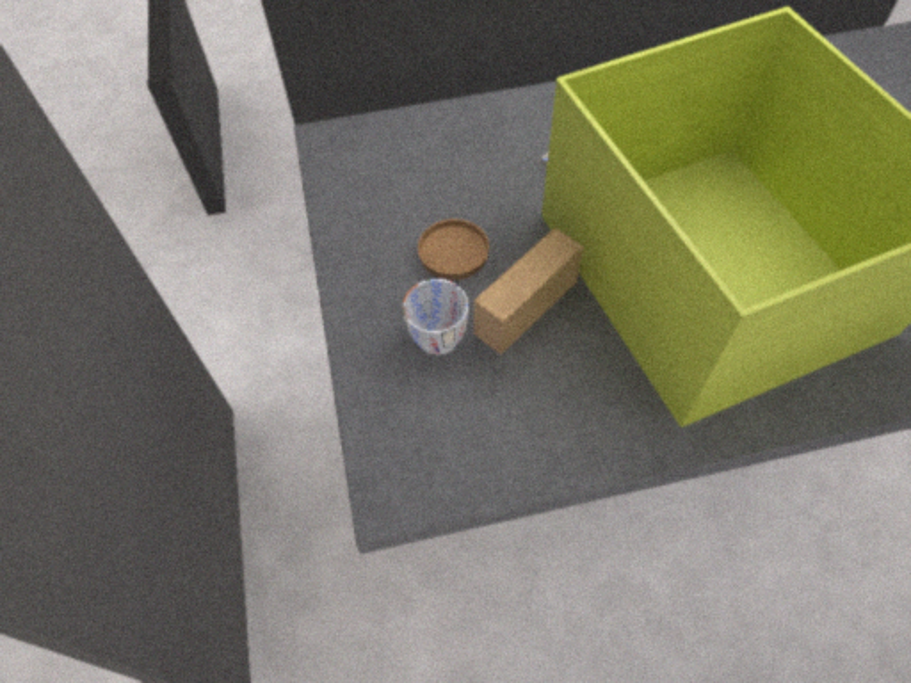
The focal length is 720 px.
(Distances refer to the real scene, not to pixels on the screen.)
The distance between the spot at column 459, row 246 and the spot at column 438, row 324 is 111 millimetres.
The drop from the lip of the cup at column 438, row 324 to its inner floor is 56 millimetres.
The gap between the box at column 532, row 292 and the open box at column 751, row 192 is 9 millimetres.
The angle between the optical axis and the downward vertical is 32 deg.
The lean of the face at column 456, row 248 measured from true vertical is 90 deg.
